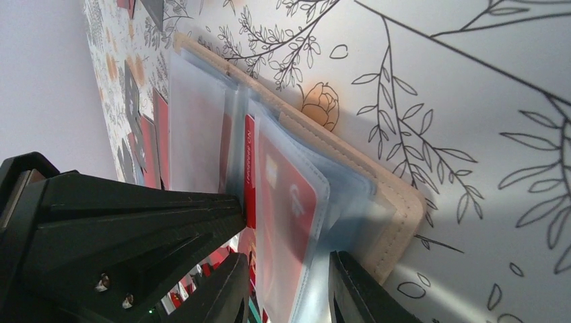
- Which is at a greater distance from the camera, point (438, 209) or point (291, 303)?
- point (291, 303)
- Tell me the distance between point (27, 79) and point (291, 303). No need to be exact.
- 68 centimeters
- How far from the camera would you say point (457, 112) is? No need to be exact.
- 6 centimeters
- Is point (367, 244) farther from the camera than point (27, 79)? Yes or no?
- no
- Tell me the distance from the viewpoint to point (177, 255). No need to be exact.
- 14 centimeters
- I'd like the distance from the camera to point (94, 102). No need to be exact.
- 61 centimeters
